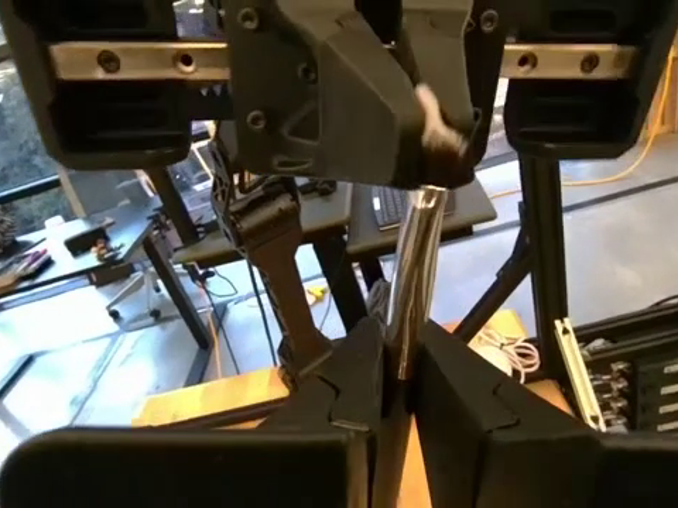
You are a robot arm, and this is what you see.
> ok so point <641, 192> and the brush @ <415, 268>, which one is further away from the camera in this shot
Point <641, 192>
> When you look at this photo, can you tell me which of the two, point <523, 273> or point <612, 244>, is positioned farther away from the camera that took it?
Point <612, 244>
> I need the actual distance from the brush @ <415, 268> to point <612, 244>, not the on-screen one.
2.67 m
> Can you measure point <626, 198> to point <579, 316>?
1.17 m
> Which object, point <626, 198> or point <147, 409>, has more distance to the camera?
Point <626, 198>
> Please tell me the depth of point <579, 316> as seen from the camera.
1.97 m
